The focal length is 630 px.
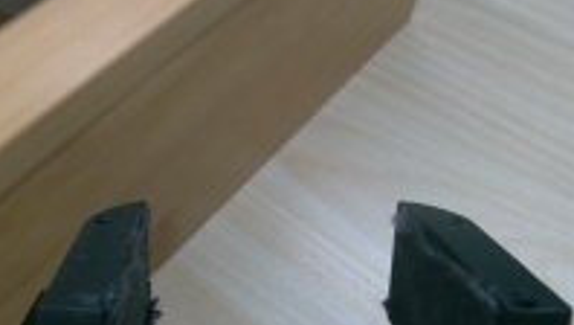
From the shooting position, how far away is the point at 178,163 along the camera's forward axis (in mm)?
164

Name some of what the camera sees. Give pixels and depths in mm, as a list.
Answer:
- wall (82,79): 116 mm

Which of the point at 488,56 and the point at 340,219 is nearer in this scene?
the point at 340,219

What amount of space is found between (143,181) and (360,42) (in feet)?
0.36

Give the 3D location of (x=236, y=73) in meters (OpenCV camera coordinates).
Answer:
(-0.014, -0.023, 0.166)

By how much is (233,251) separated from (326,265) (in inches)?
1.13

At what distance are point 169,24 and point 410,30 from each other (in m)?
0.15

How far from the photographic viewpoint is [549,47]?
261mm

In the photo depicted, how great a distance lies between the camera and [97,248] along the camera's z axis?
8.0cm

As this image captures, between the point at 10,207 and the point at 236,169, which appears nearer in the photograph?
the point at 10,207

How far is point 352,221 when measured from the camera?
20.4 cm

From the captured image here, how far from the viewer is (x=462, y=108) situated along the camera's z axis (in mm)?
238

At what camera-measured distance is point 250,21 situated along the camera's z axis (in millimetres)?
157

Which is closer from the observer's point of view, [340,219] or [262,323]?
[262,323]

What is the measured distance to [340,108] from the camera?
233 millimetres

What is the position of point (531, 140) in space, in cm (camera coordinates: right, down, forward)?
(8.4, -0.7, 23.1)

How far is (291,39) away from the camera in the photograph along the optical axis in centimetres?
18.2

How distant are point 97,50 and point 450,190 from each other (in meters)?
0.13
